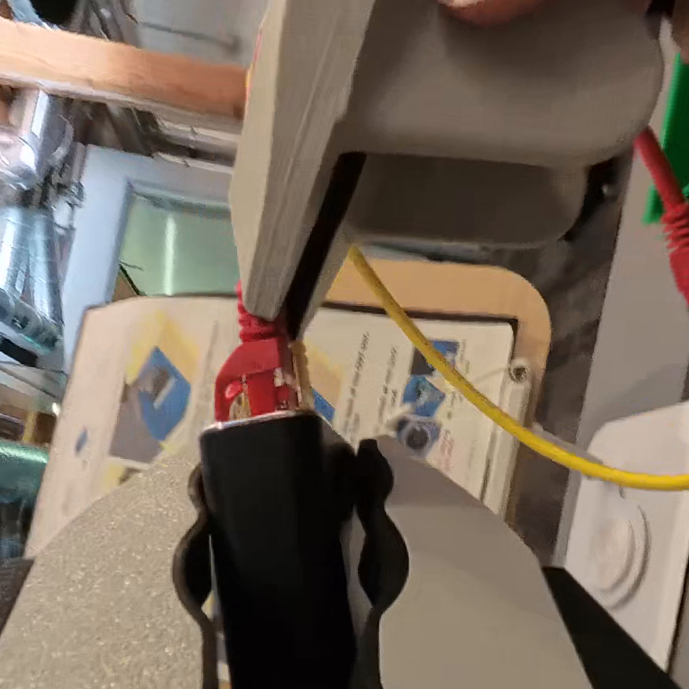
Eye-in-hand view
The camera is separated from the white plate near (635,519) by 472 mm.
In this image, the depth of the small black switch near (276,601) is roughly 96 mm.
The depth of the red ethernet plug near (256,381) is 111 mm.
